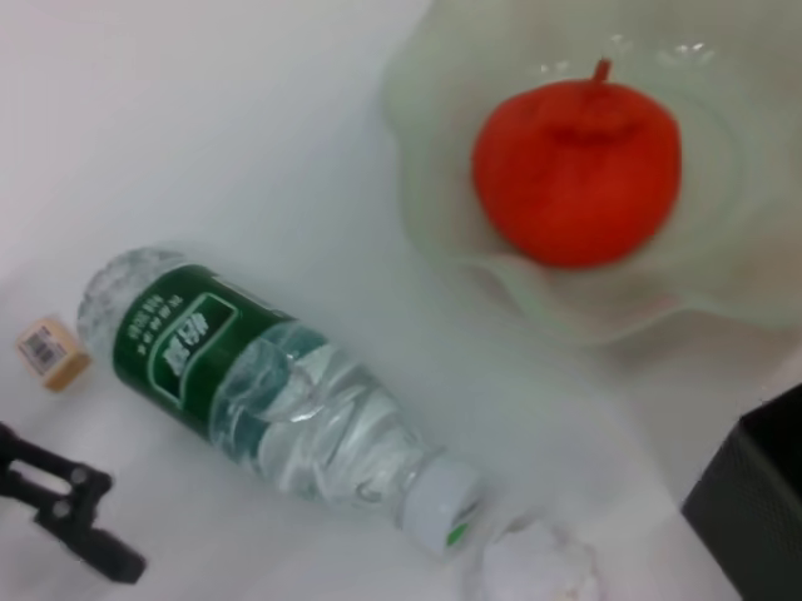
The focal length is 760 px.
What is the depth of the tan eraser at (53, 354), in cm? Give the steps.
Actual size: about 3.4 cm
Opposite edges: (30, 325), (73, 379)
Apparent size = sqrt((73 - 30)^2 + (379 - 325)^2) = 69 px
Depth = focal length * actual size / apparent size = 760 * 3.4 / 69 = 37.4 cm
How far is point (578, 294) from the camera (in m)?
0.33
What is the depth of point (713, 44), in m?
0.36
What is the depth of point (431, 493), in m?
0.26
